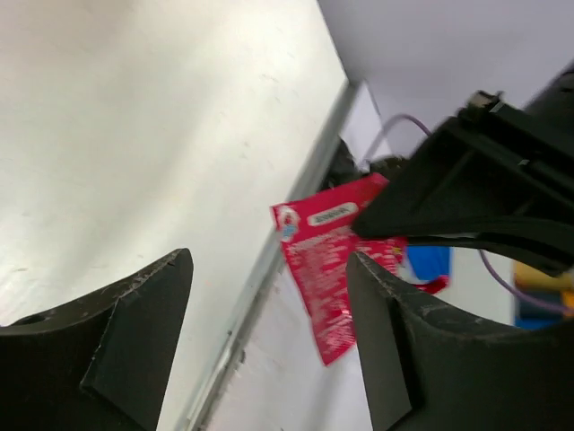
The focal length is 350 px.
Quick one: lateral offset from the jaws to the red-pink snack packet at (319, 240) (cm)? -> Right 2.8 cm.
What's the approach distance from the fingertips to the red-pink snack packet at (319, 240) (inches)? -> 1.6 in.
